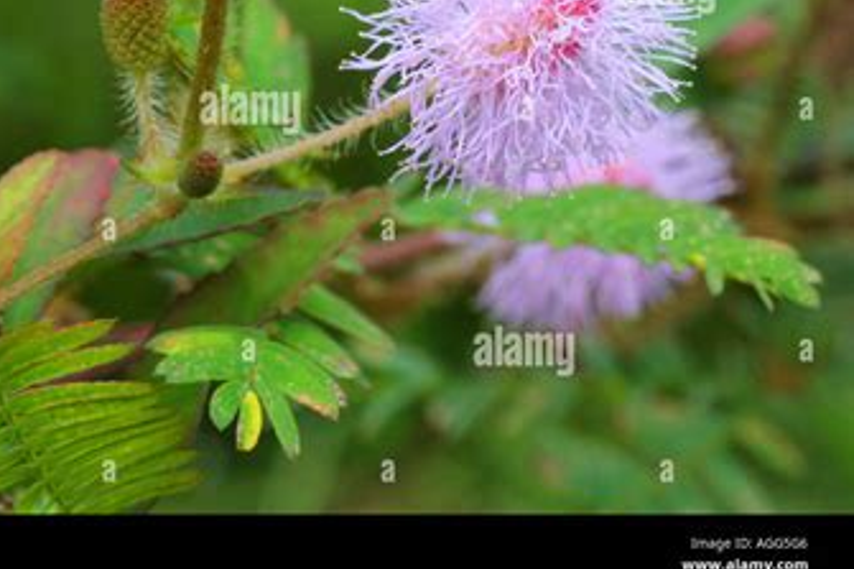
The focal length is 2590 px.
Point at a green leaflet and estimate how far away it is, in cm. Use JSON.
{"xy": [628, 233], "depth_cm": 16.7}
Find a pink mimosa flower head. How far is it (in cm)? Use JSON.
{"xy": [526, 36], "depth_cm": 15.2}
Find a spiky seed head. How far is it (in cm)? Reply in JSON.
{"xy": [136, 11], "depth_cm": 14.7}
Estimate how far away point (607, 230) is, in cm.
16.7
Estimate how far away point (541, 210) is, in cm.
17.2
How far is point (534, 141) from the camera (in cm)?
15.1
